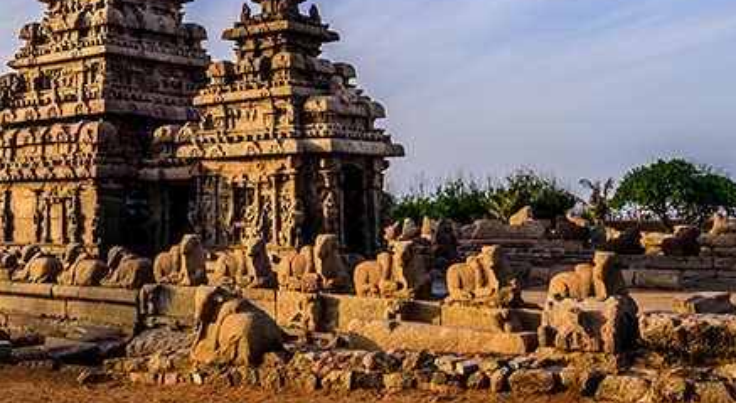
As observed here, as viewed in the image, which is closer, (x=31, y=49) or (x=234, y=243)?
(x=234, y=243)

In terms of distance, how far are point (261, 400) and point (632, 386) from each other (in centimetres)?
289

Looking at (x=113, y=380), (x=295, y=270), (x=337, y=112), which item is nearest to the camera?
(x=113, y=380)

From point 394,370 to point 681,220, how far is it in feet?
74.7

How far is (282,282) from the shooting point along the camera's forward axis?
1083 cm

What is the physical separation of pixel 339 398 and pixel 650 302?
651 cm

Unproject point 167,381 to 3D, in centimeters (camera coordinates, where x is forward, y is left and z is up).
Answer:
(827, 185, -166)

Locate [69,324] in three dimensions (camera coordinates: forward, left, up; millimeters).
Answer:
(12522, 4177, -1714)

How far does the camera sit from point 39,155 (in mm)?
18378

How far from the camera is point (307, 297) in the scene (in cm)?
1028

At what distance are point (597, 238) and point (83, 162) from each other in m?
10.4

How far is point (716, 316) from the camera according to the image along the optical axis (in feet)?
23.5

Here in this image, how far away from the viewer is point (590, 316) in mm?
7354

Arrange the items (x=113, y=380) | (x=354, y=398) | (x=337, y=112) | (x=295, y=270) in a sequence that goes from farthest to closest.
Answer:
(x=337, y=112)
(x=295, y=270)
(x=113, y=380)
(x=354, y=398)

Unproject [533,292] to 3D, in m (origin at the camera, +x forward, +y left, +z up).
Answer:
(13.56, -2.52, -1.38)

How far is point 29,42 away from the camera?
21.1 m

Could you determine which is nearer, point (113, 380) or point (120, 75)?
point (113, 380)

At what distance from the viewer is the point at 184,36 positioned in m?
21.1

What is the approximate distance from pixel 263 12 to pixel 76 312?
273 inches

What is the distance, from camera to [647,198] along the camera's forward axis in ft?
94.8

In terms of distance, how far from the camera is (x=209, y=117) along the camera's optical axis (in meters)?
16.8

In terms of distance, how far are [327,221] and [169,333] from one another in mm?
5311
